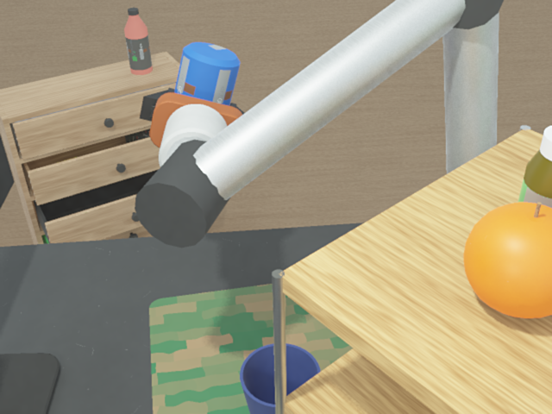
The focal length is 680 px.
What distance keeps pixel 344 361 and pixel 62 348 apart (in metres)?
0.393

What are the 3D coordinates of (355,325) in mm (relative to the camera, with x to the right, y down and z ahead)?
(52, 77, 442)

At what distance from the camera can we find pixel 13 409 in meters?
0.742

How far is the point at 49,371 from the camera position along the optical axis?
78.3 centimetres

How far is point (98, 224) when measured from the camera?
1961 millimetres

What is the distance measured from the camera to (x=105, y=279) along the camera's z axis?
922 mm

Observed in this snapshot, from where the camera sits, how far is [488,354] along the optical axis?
1.380ft

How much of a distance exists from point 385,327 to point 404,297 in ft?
0.102

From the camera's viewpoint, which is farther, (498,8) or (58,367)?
(58,367)

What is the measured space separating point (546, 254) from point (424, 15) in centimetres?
31.0

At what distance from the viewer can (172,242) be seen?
627mm

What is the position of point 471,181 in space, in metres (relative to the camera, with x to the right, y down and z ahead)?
(0.164, -0.021, 0.572)

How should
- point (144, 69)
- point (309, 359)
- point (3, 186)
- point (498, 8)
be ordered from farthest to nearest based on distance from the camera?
point (144, 69)
point (3, 186)
point (309, 359)
point (498, 8)

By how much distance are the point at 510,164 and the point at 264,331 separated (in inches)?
15.04

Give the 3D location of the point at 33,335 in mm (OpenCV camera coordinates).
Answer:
(-301, 159, 843)

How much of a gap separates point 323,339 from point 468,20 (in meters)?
0.405

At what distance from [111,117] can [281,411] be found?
1.511 metres

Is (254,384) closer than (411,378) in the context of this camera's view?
No

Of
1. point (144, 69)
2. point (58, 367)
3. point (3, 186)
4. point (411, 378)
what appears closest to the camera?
point (411, 378)

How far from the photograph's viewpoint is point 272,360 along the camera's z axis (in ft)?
2.353

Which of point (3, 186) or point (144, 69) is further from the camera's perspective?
point (144, 69)

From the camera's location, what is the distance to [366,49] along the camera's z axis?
0.627 m

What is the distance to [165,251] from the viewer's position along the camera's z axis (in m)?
0.968
